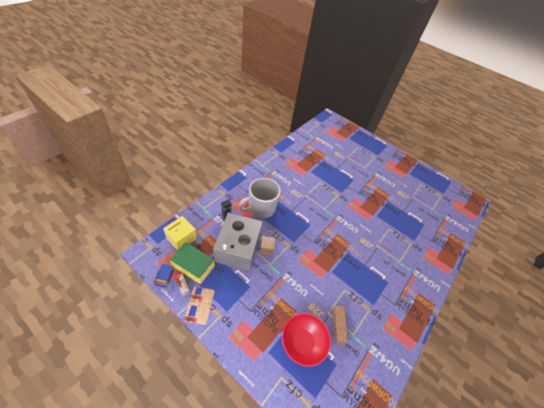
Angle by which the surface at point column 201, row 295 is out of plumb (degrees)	90
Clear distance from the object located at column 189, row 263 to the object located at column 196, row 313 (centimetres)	1.1
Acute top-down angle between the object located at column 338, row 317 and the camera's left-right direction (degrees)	86
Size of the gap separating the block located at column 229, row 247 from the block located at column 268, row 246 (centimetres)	0.9
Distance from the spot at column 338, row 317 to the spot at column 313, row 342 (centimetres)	8.6
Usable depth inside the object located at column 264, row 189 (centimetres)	8.5
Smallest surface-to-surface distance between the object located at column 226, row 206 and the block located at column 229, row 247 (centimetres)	1.8
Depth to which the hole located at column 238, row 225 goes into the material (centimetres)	2.7
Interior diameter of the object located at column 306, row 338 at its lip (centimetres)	10.8
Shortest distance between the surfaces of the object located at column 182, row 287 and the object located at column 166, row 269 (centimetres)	1.5
